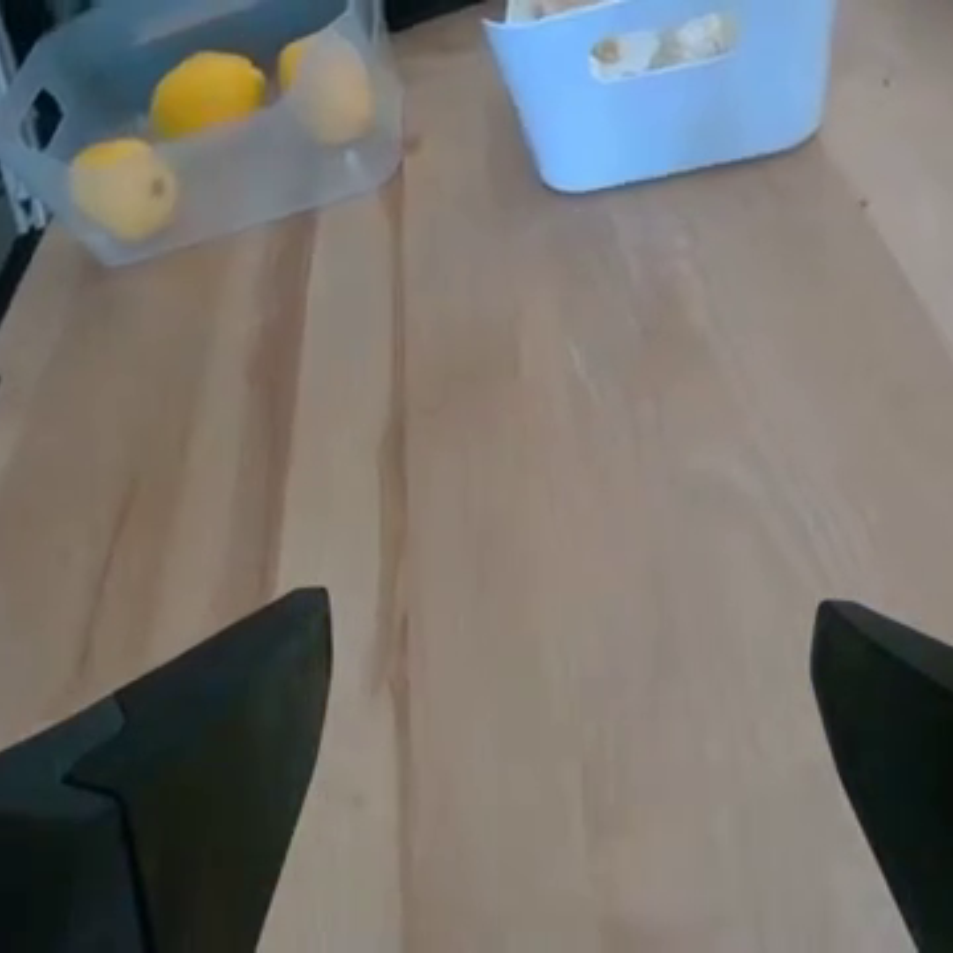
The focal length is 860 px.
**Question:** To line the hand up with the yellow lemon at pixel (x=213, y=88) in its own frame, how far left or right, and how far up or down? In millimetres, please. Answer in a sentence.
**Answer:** Go 161 mm left and 90 mm up.

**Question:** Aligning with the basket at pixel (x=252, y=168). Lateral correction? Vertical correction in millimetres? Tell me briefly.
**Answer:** About 136 mm left and 52 mm up.

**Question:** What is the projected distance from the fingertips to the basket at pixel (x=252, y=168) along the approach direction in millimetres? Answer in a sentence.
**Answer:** That'd be 357 mm.

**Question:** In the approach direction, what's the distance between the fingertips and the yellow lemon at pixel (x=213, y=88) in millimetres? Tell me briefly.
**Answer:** 387 mm or so.

